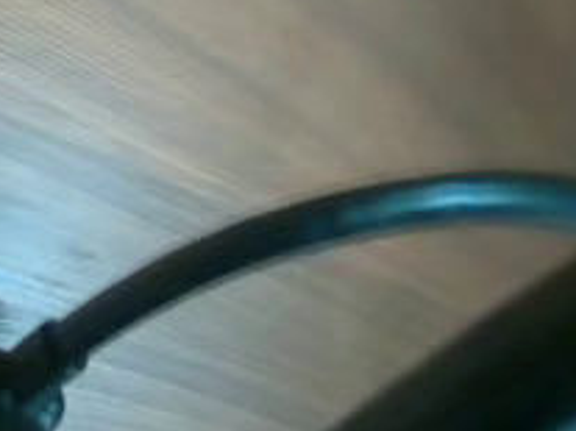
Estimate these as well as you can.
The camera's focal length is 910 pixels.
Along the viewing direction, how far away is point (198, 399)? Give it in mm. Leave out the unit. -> 433
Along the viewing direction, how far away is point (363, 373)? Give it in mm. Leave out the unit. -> 546
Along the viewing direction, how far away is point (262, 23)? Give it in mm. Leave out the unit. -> 406
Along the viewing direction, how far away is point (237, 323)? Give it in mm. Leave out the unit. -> 442
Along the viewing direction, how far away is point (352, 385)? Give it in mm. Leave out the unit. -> 540
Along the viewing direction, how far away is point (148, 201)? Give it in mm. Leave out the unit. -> 376
